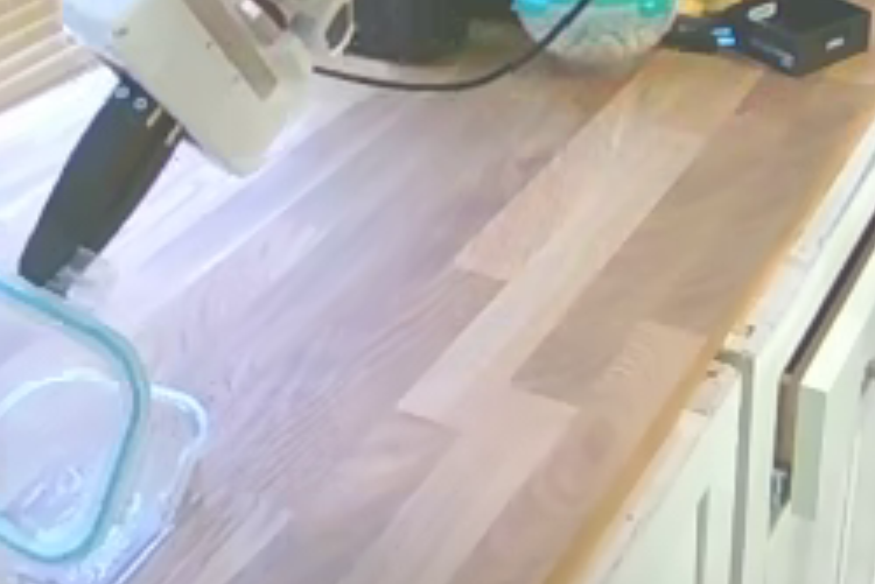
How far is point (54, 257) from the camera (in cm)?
65.3
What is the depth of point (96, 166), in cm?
65.6
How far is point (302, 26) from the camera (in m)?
0.722
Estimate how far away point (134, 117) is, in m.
0.654
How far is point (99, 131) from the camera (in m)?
0.659
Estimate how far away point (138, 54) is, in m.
0.611
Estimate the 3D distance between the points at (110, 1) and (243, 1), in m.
0.093
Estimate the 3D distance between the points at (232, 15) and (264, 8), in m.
0.016
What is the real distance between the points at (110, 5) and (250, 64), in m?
0.131
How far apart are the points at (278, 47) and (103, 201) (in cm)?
12.4
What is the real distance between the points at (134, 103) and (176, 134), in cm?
3.9
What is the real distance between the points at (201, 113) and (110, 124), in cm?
4.7
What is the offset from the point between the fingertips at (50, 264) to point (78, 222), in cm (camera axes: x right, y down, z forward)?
1.6, -2.1, -0.9
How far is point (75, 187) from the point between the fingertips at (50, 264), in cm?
4.0
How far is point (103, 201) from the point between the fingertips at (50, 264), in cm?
4.1
